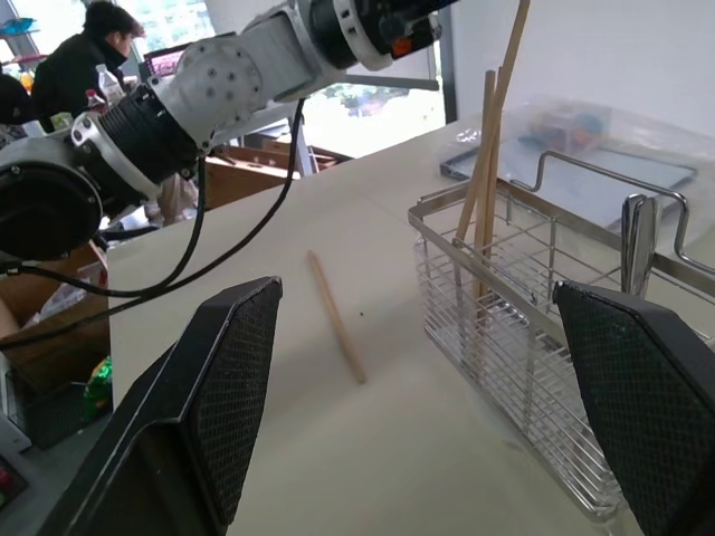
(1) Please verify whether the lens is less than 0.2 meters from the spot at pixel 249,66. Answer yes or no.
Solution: No
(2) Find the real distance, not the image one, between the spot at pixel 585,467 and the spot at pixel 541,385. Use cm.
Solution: Estimated: 5.8 centimeters.
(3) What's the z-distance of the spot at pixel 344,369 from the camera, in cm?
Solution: Its depth is about 40.6 centimeters.
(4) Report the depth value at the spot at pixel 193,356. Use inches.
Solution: Maybe 2.5 inches.
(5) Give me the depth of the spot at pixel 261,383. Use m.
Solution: It's about 0.085 meters away.
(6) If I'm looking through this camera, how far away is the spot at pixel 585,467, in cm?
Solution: It's about 27.0 centimeters away.
